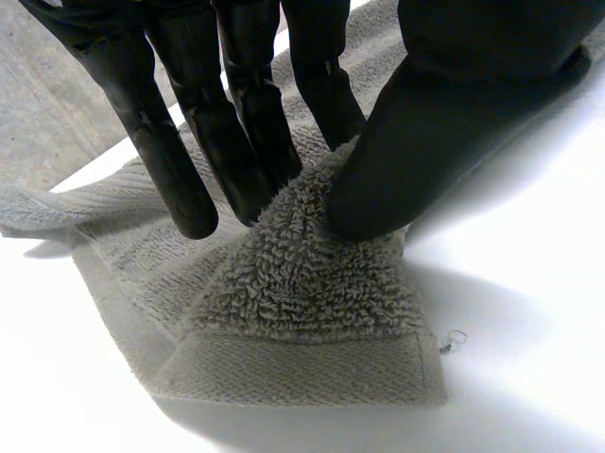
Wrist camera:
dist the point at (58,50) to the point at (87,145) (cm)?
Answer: It comes to 15.1cm.
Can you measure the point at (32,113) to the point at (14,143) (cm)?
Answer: Around 5.4cm.
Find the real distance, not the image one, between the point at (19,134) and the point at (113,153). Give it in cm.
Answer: It's about 13.2cm.
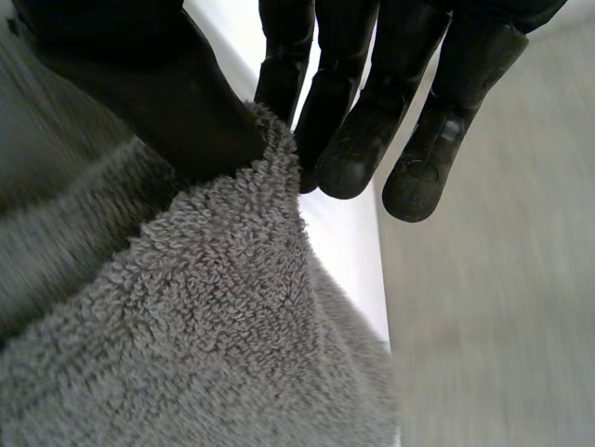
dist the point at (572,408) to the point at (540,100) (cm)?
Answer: It comes to 53.7cm.
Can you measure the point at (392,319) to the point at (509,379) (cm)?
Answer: Around 20.2cm.
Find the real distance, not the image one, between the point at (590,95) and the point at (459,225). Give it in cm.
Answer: It's about 32.9cm.
